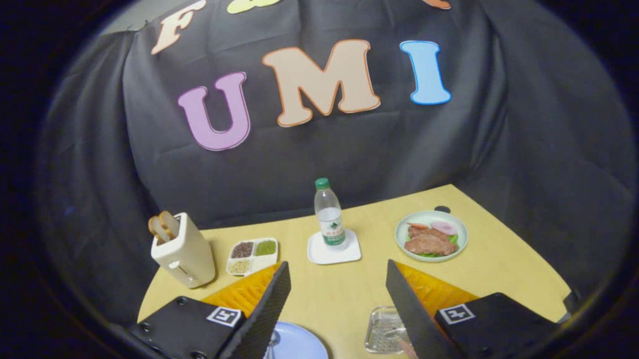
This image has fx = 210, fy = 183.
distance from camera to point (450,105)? Roughly 601mm from the viewpoint.
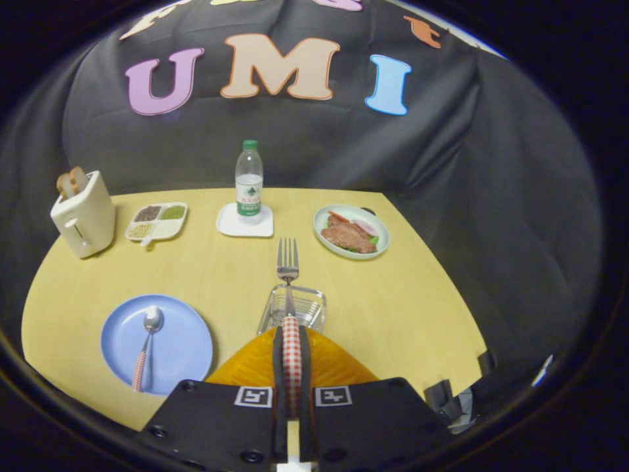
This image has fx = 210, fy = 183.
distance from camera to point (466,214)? Roughly 693mm from the viewpoint.
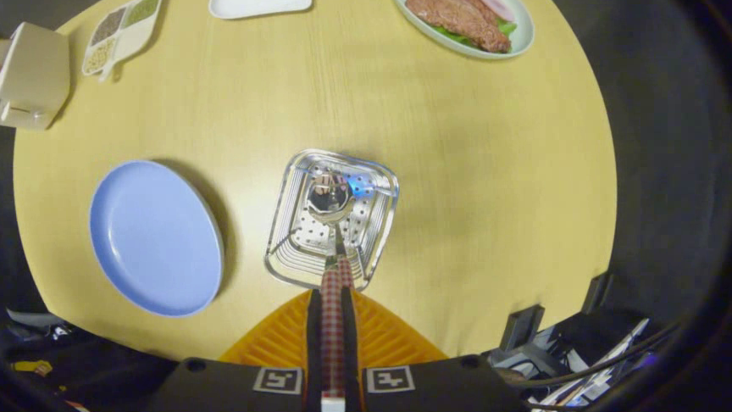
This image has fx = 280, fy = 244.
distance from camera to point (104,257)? Roughly 236mm from the viewpoint.
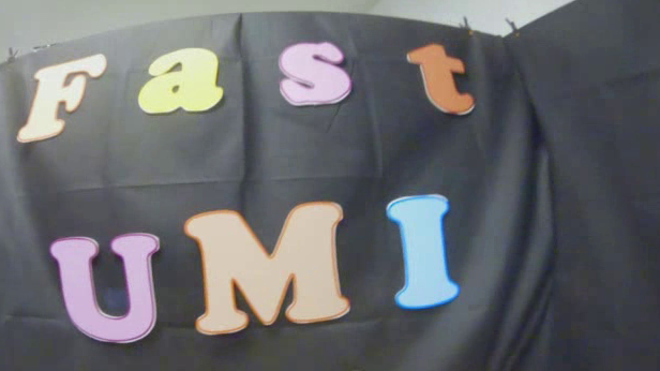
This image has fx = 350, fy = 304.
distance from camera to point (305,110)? Roughly 896mm from the viewpoint.
